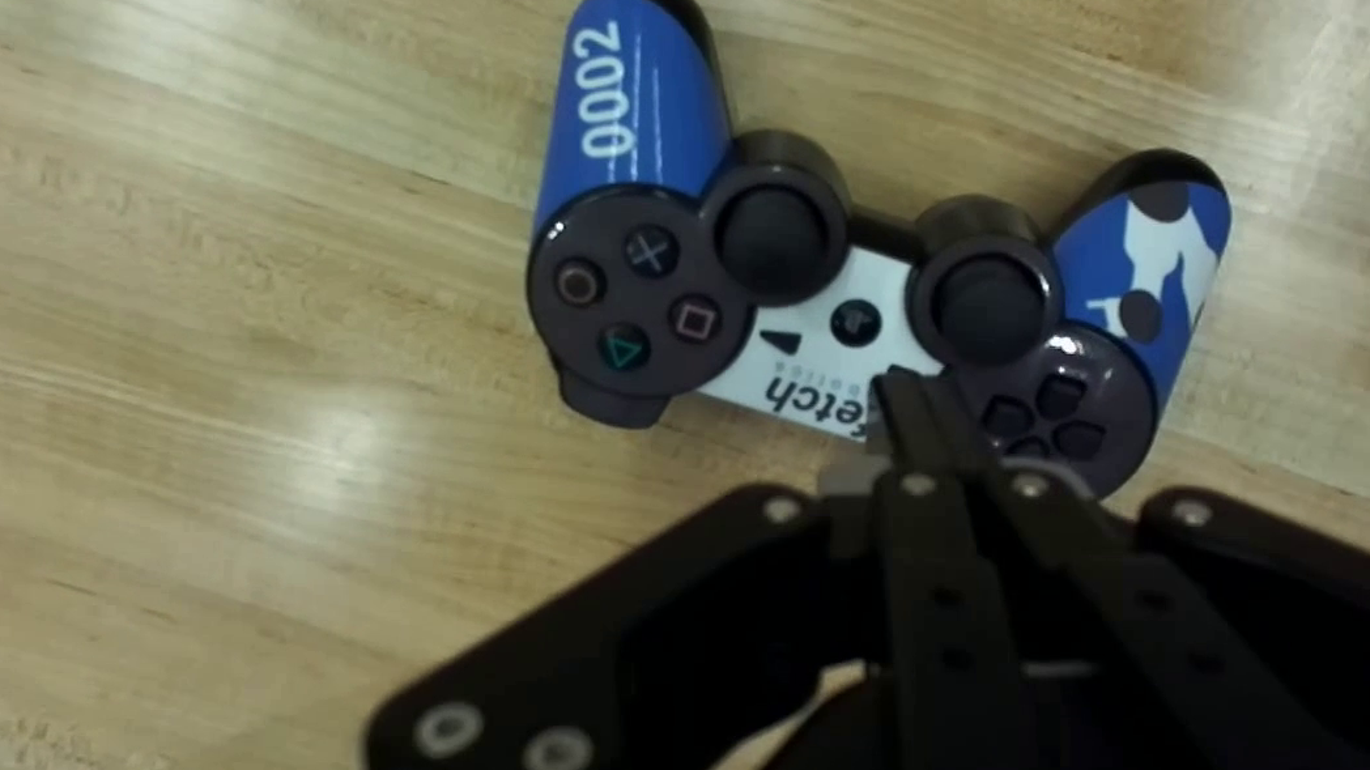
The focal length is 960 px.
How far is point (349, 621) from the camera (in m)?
0.276
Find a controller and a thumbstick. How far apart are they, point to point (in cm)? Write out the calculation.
Controller: at (731, 288), depth ≈ 19.7 cm
Thumbstick: at (987, 301), depth ≈ 19.0 cm
Offset in the image plane ≈ 5.1 cm
Depth offset = 19.7 − 19.0 = 0.7 cm
Total distance = √(offset in the image plane² + depth offset²) = √(5.1² + 0.7²) = 5.1 cm
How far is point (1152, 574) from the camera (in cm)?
10.0
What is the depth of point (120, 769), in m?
0.294
